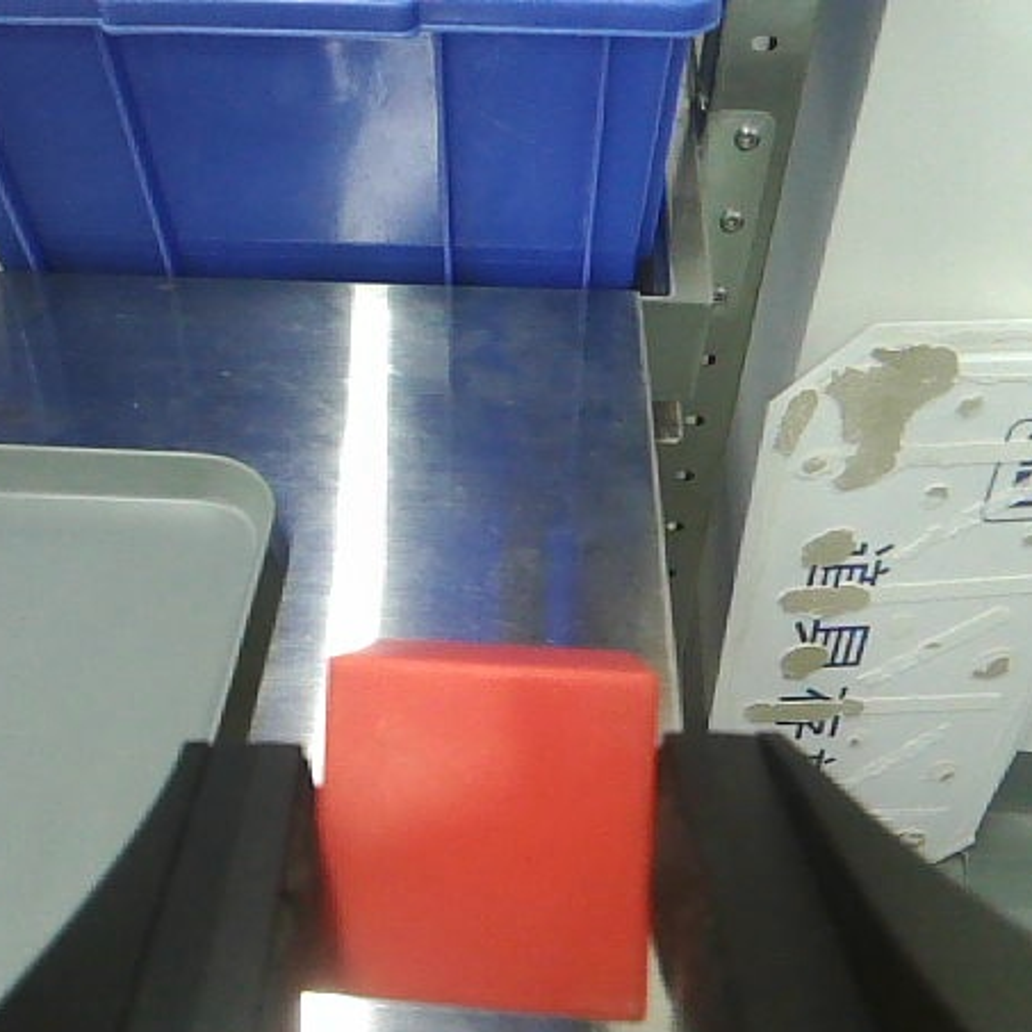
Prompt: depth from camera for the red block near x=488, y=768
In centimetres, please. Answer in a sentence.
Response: The red block near x=488, y=768 appears at a camera distance of 11 centimetres.

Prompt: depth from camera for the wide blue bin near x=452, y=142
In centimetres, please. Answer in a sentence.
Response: The wide blue bin near x=452, y=142 appears at a camera distance of 50 centimetres.

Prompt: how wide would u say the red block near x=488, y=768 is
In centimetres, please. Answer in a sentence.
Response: The red block near x=488, y=768 is approximately 3 centimetres in width.

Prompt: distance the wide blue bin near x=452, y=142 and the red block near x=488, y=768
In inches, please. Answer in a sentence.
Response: The 3D distance between the wide blue bin near x=452, y=142 and the red block near x=488, y=768 comes to 17 inches.

